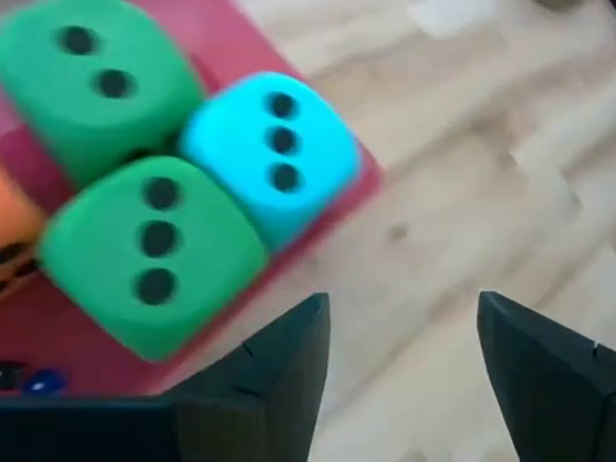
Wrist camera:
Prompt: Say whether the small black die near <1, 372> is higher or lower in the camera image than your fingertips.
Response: The small black die near <1, 372> is lower in the camera image.

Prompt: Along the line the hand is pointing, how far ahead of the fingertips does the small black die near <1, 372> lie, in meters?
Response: About 0.077 m.

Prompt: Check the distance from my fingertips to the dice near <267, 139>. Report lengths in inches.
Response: Around 5.7 in to the dice near <267, 139>.

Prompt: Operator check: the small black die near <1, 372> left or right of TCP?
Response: The small black die near <1, 372>? left.

